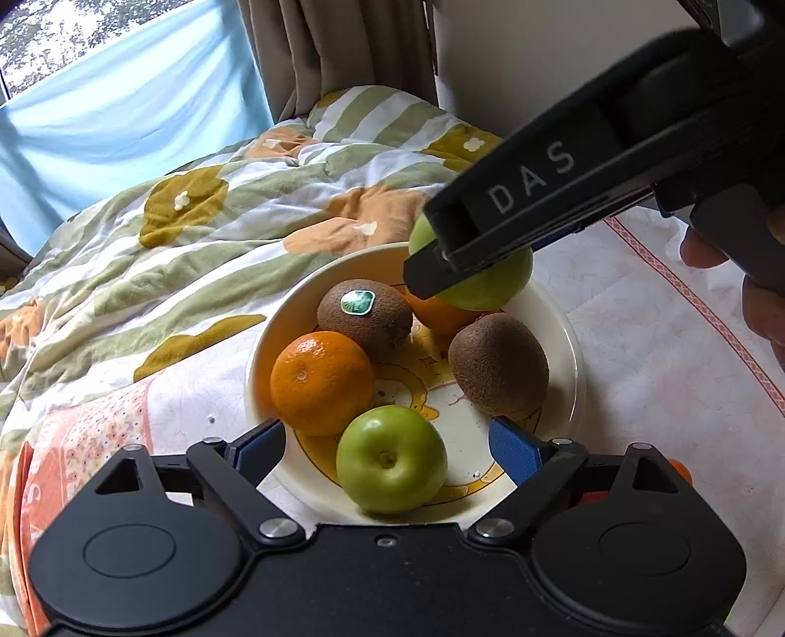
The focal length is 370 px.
Query: How wide is the green apple seen at 391,461 where the fingers would close on it? In inches, please. Roughly is fine. Just the number.
Result: 2
Query: Which object has the greater depth, the green apple seen at 391,461 or the white bowl?
Result: white bowl
